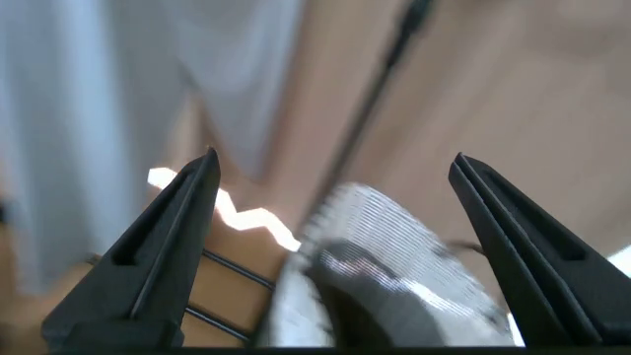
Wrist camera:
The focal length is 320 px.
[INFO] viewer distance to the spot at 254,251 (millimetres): 917
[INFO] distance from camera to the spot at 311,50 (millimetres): 697
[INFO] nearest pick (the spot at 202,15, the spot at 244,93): spot at 202,15
